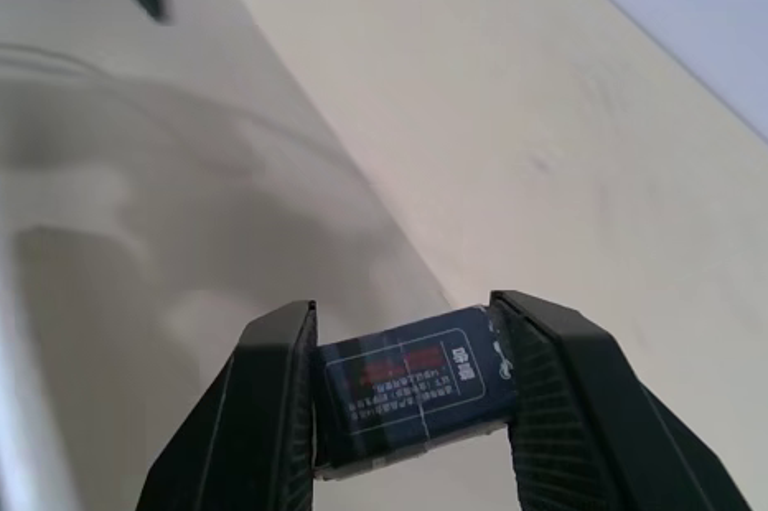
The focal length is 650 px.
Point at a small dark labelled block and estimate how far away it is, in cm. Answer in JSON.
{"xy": [411, 381], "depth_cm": 9.0}
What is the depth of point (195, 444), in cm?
6.7
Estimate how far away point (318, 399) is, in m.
0.09
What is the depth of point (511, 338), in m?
0.09
